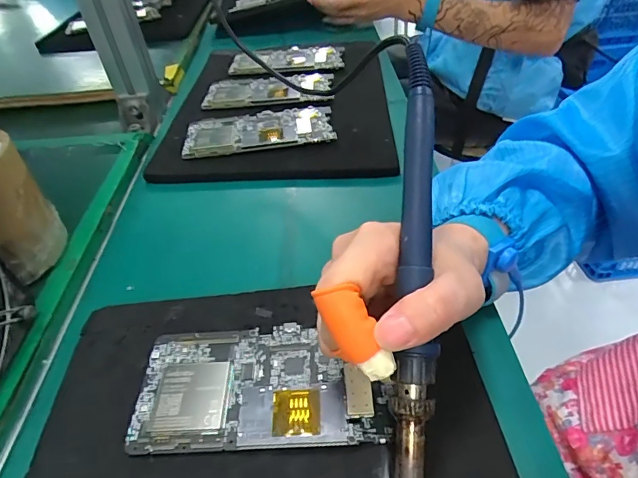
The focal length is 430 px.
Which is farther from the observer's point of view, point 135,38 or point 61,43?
point 61,43

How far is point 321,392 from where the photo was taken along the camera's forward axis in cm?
23.5

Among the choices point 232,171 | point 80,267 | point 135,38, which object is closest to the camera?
point 80,267

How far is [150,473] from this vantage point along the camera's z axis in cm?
22.0

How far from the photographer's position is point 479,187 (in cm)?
29.2

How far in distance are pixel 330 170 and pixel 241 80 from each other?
230mm

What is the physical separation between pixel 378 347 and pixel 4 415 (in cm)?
22.1

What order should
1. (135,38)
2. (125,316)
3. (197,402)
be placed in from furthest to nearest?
(135,38) > (125,316) > (197,402)

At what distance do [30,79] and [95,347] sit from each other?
122.7 cm

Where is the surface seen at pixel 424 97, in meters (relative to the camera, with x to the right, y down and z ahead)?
(0.052, -0.070, 0.210)

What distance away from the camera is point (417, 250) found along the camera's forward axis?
7.64 inches

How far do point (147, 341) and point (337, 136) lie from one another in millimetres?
265

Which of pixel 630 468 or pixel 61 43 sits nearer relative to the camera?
pixel 630 468

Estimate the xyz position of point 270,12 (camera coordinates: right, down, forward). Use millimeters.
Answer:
(-80, -371, 697)

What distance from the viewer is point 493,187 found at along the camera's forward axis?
0.937 ft

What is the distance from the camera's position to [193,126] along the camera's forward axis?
1.521 feet

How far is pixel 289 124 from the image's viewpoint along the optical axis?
1.486ft

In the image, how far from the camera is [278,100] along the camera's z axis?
49.2 cm

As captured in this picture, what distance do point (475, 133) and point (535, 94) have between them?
5.01 inches

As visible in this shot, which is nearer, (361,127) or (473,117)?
(361,127)

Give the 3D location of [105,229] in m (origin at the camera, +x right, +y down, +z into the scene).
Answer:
(-0.183, -0.008, 0.366)

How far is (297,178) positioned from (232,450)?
255mm

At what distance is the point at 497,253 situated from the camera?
26.5cm
